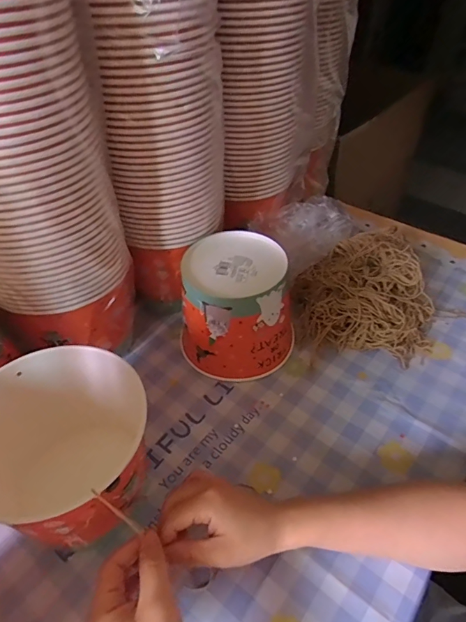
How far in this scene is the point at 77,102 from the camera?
13.73 inches

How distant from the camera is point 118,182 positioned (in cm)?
46.9

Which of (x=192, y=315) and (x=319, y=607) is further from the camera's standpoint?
(x=192, y=315)

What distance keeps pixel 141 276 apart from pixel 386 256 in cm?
35.3

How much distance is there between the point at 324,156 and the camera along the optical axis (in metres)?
0.76

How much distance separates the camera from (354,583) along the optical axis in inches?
15.09

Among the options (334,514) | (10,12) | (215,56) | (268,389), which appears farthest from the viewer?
(268,389)

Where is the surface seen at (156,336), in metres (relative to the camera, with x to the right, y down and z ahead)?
(-0.111, 0.036, 0.602)

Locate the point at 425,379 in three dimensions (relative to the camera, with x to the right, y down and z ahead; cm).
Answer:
(25.5, 9.1, 54.8)

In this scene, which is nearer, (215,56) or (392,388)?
(215,56)

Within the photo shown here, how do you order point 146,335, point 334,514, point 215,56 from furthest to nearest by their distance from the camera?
point 146,335 > point 215,56 > point 334,514

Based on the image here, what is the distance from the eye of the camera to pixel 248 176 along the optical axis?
0.59 m

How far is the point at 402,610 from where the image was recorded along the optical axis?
14.52 inches

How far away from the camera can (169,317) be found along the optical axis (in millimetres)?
627

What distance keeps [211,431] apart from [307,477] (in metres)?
0.12

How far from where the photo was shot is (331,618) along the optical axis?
1.197 ft

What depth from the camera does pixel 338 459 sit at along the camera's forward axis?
0.47 m

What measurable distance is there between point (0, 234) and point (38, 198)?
5.1 cm

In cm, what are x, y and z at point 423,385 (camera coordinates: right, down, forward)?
(24.9, 9.8, 54.0)

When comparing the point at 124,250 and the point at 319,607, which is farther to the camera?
the point at 124,250

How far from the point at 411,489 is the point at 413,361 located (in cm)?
22.1

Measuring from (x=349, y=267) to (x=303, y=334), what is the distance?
0.12 metres

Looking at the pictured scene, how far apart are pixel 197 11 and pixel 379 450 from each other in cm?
48.2
